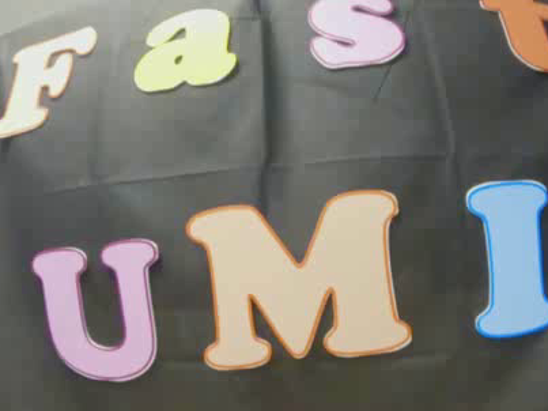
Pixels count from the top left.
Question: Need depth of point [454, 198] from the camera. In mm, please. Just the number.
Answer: 723

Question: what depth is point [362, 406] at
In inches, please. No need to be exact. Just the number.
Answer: 26

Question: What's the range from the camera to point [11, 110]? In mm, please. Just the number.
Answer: 970

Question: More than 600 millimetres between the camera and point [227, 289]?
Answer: Yes

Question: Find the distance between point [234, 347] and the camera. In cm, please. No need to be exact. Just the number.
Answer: 72

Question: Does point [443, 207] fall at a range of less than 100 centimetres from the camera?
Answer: Yes

